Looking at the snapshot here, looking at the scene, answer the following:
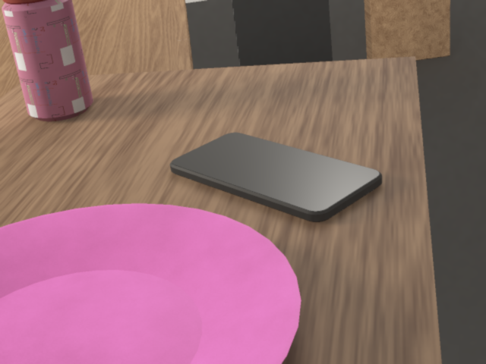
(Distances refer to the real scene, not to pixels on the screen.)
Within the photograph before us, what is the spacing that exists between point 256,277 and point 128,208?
0.403 feet

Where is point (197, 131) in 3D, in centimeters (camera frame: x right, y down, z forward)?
(-4.1, -4.5, 68.2)

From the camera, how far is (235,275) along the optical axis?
0.440 m

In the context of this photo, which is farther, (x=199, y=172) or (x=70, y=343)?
(x=199, y=172)

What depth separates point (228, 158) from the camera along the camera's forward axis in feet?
1.969

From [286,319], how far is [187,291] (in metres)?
0.083

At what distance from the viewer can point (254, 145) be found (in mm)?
617

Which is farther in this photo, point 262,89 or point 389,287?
point 262,89

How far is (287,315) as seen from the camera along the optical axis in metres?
0.387

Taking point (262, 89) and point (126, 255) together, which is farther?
point (262, 89)

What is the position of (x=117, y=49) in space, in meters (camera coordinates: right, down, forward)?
(-0.158, -0.166, 0.968)

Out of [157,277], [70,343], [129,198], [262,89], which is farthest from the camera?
[262,89]

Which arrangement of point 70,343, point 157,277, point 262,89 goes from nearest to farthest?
point 70,343 → point 157,277 → point 262,89

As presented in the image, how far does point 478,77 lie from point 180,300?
9.514 ft

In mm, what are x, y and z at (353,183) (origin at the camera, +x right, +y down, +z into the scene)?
(77, 1, 538)

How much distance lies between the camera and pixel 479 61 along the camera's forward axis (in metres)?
3.304

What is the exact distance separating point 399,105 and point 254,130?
0.433 ft

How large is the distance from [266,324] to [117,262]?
13.2 cm

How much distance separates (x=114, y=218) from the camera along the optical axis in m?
0.509

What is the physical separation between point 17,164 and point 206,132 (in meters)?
0.164

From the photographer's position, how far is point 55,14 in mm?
705

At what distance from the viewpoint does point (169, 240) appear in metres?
0.485

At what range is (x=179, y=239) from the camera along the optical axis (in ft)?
1.586
